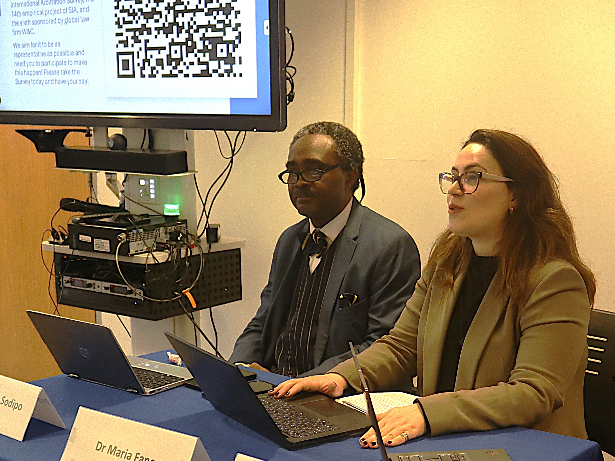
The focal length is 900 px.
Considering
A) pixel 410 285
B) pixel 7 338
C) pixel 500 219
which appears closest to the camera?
pixel 500 219

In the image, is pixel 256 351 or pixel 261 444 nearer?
pixel 261 444

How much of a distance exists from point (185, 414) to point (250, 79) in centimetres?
117

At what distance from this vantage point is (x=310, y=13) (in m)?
3.90

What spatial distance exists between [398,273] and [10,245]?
3038 millimetres

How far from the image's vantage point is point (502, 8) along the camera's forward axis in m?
3.30

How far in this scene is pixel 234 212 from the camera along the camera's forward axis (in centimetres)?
425

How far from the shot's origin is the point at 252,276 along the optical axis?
13.7 ft

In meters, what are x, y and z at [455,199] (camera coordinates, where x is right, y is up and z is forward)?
(0.35, 0.07, 2.12)

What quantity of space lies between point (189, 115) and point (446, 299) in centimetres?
111

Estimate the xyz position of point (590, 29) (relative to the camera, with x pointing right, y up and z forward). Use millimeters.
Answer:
(983, 697, 3084)

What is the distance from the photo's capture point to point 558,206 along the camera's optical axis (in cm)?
211

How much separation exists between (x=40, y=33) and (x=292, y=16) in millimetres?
1131

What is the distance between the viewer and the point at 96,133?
3.28 metres

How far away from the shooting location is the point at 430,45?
3.51 metres

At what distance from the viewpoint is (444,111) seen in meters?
3.48

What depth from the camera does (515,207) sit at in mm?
2119

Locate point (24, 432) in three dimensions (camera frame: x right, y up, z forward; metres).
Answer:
(-0.55, -0.40, 1.85)

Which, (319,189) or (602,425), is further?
(319,189)

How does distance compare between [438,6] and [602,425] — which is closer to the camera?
[602,425]

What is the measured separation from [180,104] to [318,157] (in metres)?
0.46

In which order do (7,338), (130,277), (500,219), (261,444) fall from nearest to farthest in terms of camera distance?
(261,444), (500,219), (130,277), (7,338)

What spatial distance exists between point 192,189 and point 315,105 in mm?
690
